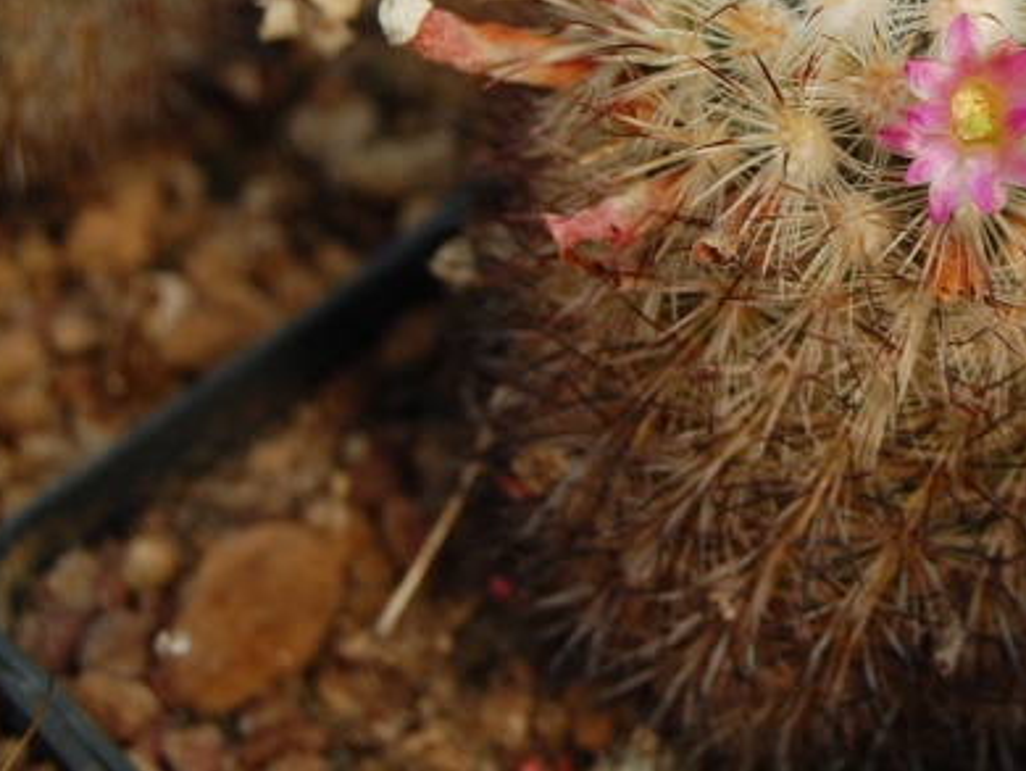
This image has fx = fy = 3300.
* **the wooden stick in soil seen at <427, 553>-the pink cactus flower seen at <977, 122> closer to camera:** the pink cactus flower
